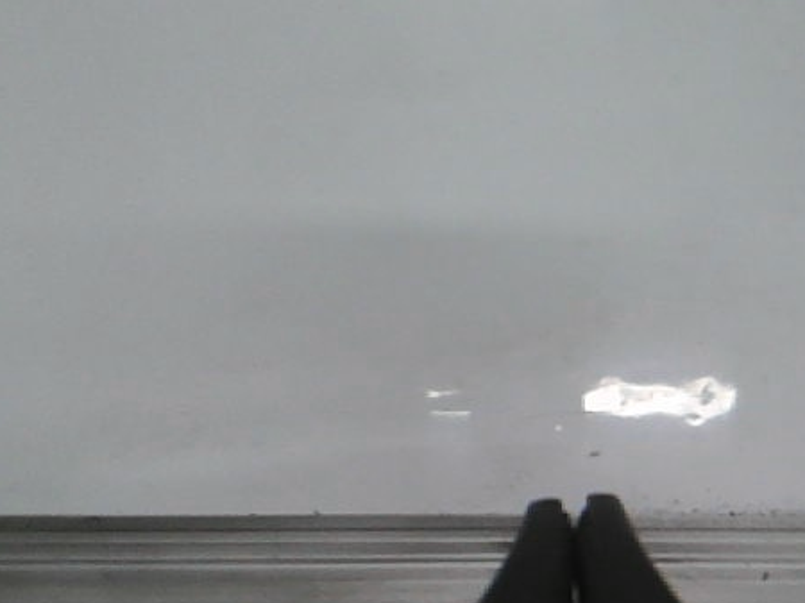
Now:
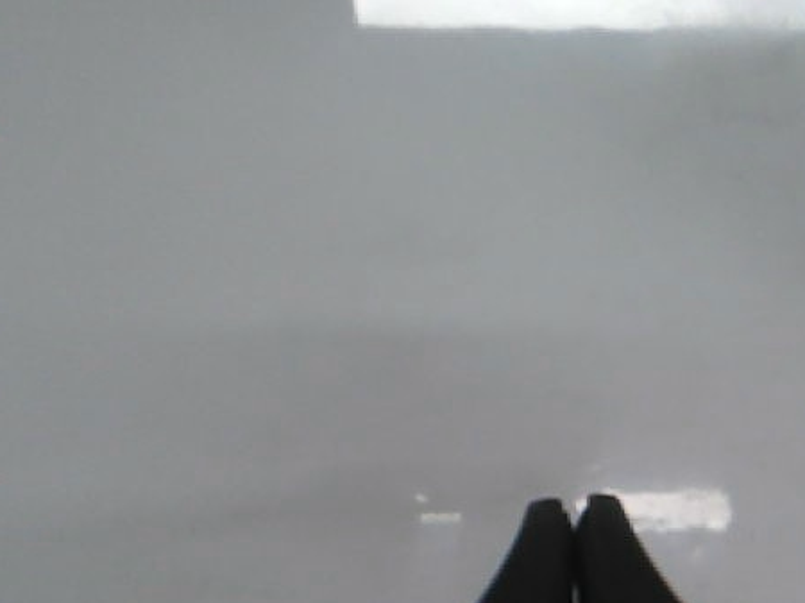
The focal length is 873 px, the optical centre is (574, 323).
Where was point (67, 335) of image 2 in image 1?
[27, 169]
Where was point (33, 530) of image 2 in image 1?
[6, 376]
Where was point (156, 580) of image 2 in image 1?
[140, 426]
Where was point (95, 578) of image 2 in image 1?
[76, 425]
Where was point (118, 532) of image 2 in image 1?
[97, 377]
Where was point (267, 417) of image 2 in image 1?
[248, 257]
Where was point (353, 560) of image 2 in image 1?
[347, 405]
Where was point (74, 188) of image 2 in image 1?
[24, 8]
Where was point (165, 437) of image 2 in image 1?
[140, 278]
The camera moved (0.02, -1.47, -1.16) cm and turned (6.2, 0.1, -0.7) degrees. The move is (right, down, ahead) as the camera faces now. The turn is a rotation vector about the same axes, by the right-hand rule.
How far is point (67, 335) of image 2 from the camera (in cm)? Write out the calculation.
In image 1: (27, 169)
Lens distortion: small
With the camera's turn undone = (27, 169) rotated by (-6.2, -0.1, 0.7) degrees = (34, 258)
Parallax in y = 258 - 335 = -77 px
Pixels from centre = 258 - 323 = -65 px
Depth = (focal length * move down - pixels from centre * move ahead) / parallax = (873 * (-1.47) - (-65) * (-1.16)) / (-77) = (-1283.31 - 75.4) / (-77) = -1358.71 / (-77) = 17.6 cm
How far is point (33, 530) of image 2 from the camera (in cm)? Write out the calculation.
In image 1: (6, 376)
Lens distortion: small
With the camera's turn undone = (6, 376) rotated by (-6.2, -0.1, 0.7) degrees = (-4, 465)
Parallax in y = 465 - 530 = -65 px
Pixels from centre = 465 - 323 = 142 px
Depth = (focal length * move down - pixels from centre * move ahead) / parallax = (873 * (-1.47) - 142 * (-1.16)) / (-65) = (-1283.31 - (-164.72)) / (-65) = -1118.59 / (-65) = 17.2 cm
